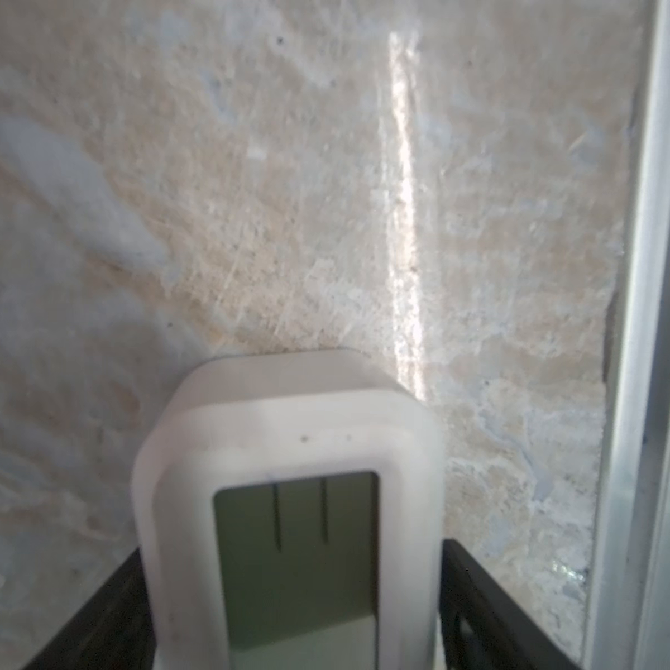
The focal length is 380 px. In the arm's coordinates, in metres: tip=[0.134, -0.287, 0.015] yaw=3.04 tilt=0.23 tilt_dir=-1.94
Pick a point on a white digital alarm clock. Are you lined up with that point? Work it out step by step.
White digital alarm clock: pixel (285, 417)
Spot straight below the gripper: (309, 552)
Error right in the picture: about -0.005 m
Error up in the picture: about 0.047 m
Picture right, in the arm's axes = (cos(yaw), sin(yaw)) = (cos(3.04), sin(3.04)) = (-0.995, 0.101)
Picture up, in the arm's axes = (-sin(yaw), cos(yaw)) = (-0.101, -0.995)
Move = error right * picture right + error up * picture up = -0.005 * (-0.995, 0.101) + 0.047 * (-0.101, -0.995) = (0.000, -0.047) m
Target = tip + move = (0.134, -0.287) + (0.000, -0.047) = (0.134, -0.334) m
Distance to move = sqrt(0.000^2 + (-0.047)^2) = 0.047 m
Lined up (within 0.02 m)? 0.047 >= 0.02, so no
